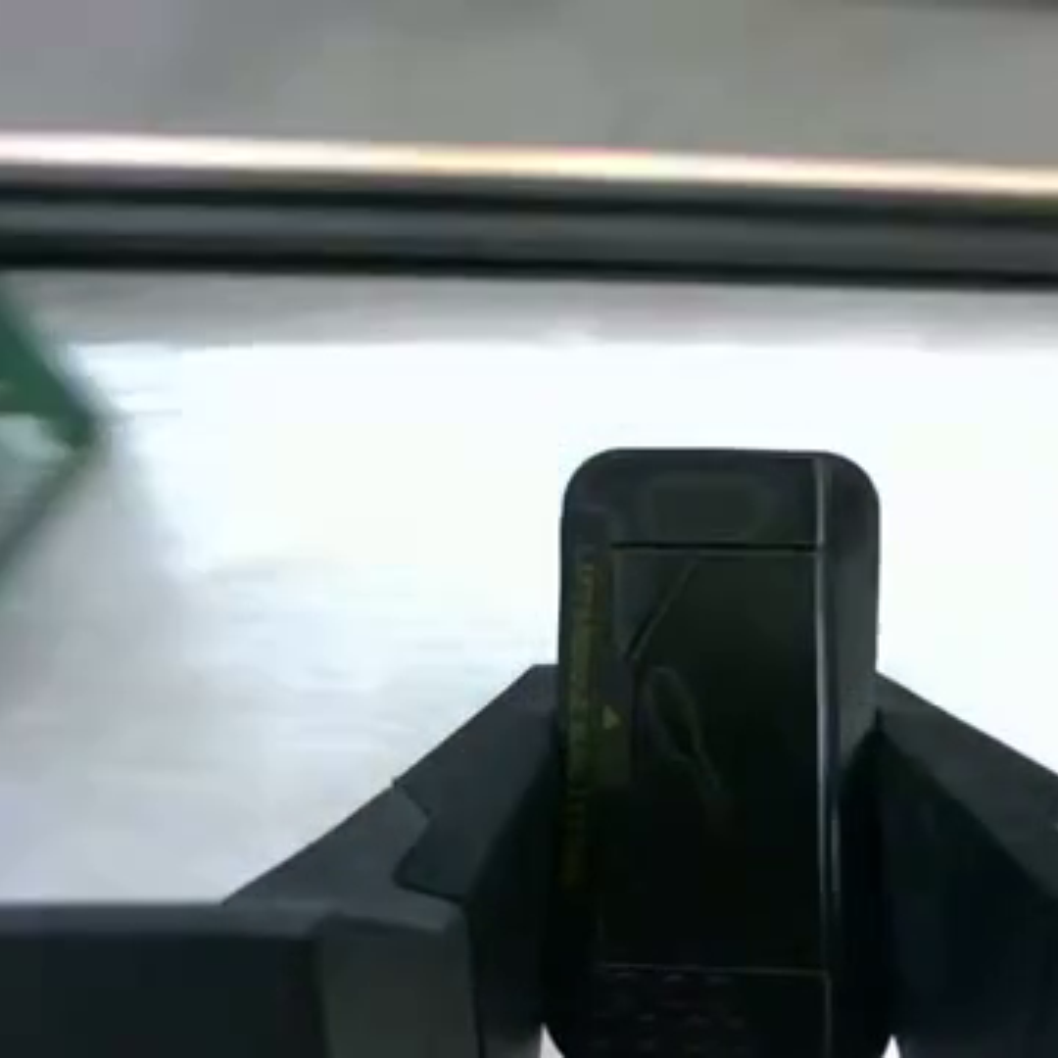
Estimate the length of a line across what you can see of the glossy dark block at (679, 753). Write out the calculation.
Physical size ≈ 2.6 cm
Edge pixels: (561, 750), (855, 759)
Size in pixels = √((855 - 561)² + (759 - 750)²) = 294 px
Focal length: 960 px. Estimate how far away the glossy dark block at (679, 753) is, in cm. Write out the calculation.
Distance from the camera = focal length × physical size / size in pixels = 960 × 2.6 / 294 = 8.5 cm
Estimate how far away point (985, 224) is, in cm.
25.9
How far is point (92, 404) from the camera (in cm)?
21.5
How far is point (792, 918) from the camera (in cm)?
8.0
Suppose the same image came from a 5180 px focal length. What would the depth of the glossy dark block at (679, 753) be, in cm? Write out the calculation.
Distance from the camera = focal length × physical size / size in pixels = 5180 × 2.6 / 294 = 45.8 cm
